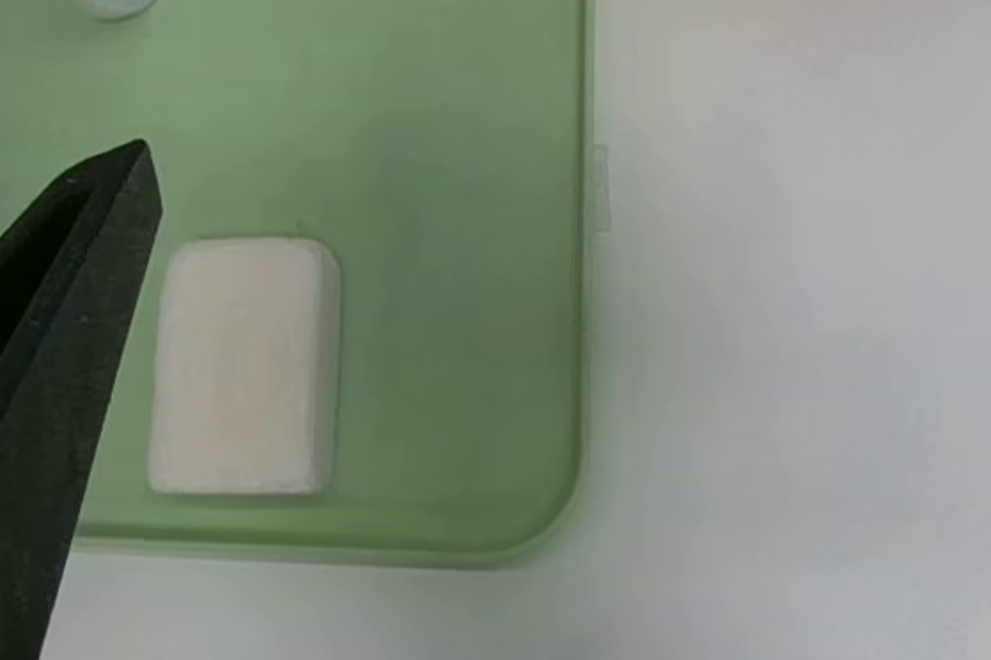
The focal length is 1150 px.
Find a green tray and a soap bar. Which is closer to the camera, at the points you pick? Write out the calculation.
Green tray: pixel (346, 77), depth ≈ 43.2 cm
Soap bar: pixel (250, 290), depth ≈ 38.8 cm
Compare the depths: 38.8 < 43.2
Answer: soap bar
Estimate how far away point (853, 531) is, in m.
0.348
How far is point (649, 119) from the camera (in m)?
0.400
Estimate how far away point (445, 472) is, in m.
0.383
